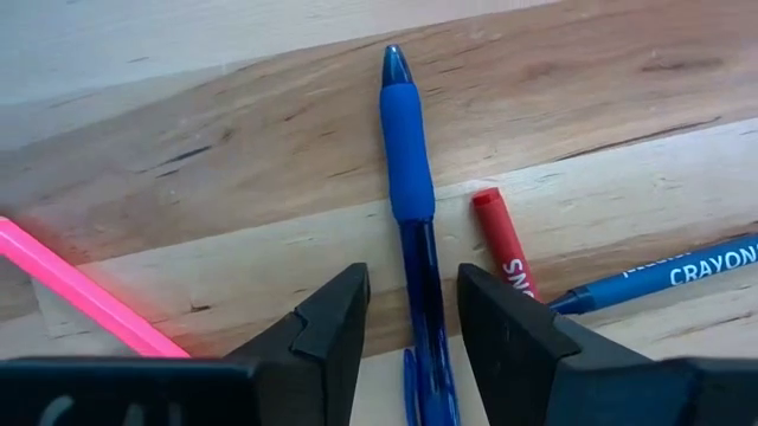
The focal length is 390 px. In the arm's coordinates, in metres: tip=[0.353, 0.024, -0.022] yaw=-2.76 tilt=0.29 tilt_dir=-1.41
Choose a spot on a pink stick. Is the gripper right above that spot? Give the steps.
Pink stick: at (82, 295)
Where the gripper would land: (417, 283)
Gap right in the image ≈ -0.090 m
Gap up in the image ≈ -0.002 m
Image right, in the arm's axes = (cos(yaw), sin(yaw)) = (cos(-2.76), sin(-2.76)) = (-0.928, -0.372)
Image up, in the arm's axes = (-sin(yaw), cos(yaw)) = (0.372, -0.928)
Move = gap right * image right + gap up * image up = -0.090 * (-0.928, -0.372) + (-0.002) * (0.372, -0.928) = (0.083, 0.035) m
New position = tip + move = (0.353, 0.024) + (0.083, 0.035) = (0.436, 0.059) m
Distance to move = sqrt(0.083^2 + 0.035^2) = 0.090 m
Lined up (within 0.02 m)? 0.090 >= 0.02, so no
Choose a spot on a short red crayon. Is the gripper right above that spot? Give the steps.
Short red crayon: at (505, 241)
Where the gripper would land: (417, 283)
Gap right in the image ≈ 0.023 m
Gap up in the image ≈ 0.012 m
Image right, in the arm's axes = (cos(yaw), sin(yaw)) = (cos(-2.76), sin(-2.76)) = (-0.928, -0.372)
Image up, in the arm's axes = (-sin(yaw), cos(yaw)) = (0.372, -0.928)
Move = gap right * image right + gap up * image up = 0.023 * (-0.928, -0.372) + 0.012 * (0.372, -0.928) = (-0.017, -0.020) m
New position = tip + move = (0.353, 0.024) + (-0.017, -0.020) = (0.336, 0.004) m
Distance to move = sqrt((-0.017)^2 + (-0.020)^2) = 0.026 m
Lined up (within 0.02 m)? 0.026 >= 0.02, so no
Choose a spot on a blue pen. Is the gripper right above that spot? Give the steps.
Blue pen: at (408, 188)
Where the gripper would land: (417, 283)
Gap right in the image ≈ -0.003 m
Gap up in the image ≈ 0.026 m
Image right, in the arm's axes = (cos(yaw), sin(yaw)) = (cos(-2.76), sin(-2.76)) = (-0.928, -0.372)
Image up, in the arm's axes = (-sin(yaw), cos(yaw)) = (0.372, -0.928)
Move = gap right * image right + gap up * image up = -0.003 * (-0.928, -0.372) + 0.026 * (0.372, -0.928) = (0.012, -0.023) m
New position = tip + move = (0.353, 0.024) + (0.012, -0.023) = (0.365, 0.001) m
Distance to move = sqrt(0.012^2 + (-0.023)^2) = 0.026 m
Lined up (within 0.02 m)? 0.026 >= 0.02, so no
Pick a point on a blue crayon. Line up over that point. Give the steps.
Blue crayon: at (675, 272)
Where the gripper would land: (417, 283)
Gap right in the image ≈ 0.072 m
Gap up in the image ≈ 0.003 m
Image right, in the arm's axes = (cos(yaw), sin(yaw)) = (cos(-2.76), sin(-2.76)) = (-0.928, -0.372)
Image up, in the arm's axes = (-sin(yaw), cos(yaw)) = (0.372, -0.928)
Move = gap right * image right + gap up * image up = 0.072 * (-0.928, -0.372) + 0.003 * (0.372, -0.928) = (-0.066, -0.030) m
New position = tip + move = (0.353, 0.024) + (-0.066, -0.030) = (0.287, -0.006) m
Distance to move = sqrt((-0.066)^2 + (-0.030)^2) = 0.072 m
Lined up to begin with (within 0.02 m)? 0.072 >= 0.02, so no
